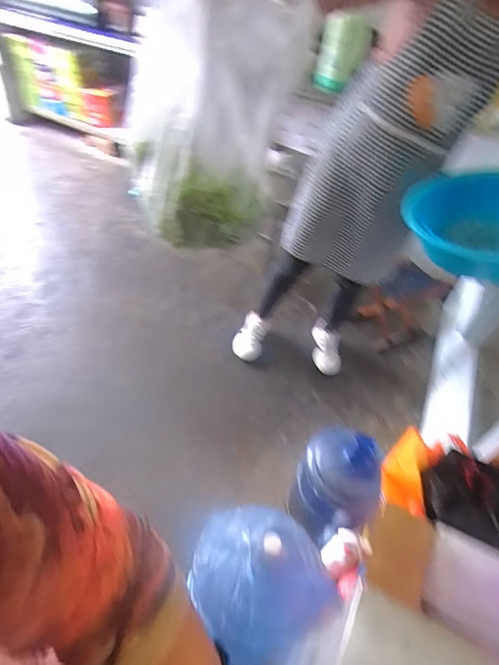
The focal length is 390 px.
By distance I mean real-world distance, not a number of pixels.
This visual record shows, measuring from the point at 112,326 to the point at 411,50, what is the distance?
4.878 ft

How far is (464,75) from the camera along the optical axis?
902 millimetres

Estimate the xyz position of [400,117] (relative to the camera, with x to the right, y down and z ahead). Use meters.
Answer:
(0.399, -0.569, 1.028)

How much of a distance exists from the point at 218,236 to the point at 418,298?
149.5 cm

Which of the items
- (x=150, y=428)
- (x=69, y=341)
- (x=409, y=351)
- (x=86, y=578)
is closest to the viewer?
(x=86, y=578)

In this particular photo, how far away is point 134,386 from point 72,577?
4.827 feet

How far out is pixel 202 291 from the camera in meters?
2.021

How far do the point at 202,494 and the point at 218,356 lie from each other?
588 millimetres

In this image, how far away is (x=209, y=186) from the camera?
0.813 meters

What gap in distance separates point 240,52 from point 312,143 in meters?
1.728

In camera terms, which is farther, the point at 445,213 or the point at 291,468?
the point at 291,468

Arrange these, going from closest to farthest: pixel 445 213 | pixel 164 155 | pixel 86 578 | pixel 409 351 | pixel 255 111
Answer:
pixel 86 578 < pixel 255 111 < pixel 164 155 < pixel 445 213 < pixel 409 351

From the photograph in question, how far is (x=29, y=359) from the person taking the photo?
1606 mm

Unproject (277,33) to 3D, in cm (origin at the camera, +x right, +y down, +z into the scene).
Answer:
(5.2, -54.4, 69.1)

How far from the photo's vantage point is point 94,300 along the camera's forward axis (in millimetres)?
1870

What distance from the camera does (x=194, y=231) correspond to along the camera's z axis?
908 mm

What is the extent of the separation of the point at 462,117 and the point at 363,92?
0.873 feet

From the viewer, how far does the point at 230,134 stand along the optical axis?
2.577ft

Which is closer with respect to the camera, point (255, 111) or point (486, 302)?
point (255, 111)

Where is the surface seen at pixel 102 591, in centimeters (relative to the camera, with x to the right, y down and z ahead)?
(-9.7, 17.1, 26.6)

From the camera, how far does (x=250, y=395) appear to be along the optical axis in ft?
5.160

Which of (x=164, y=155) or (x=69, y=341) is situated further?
(x=69, y=341)

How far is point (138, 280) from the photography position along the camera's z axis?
2.008m
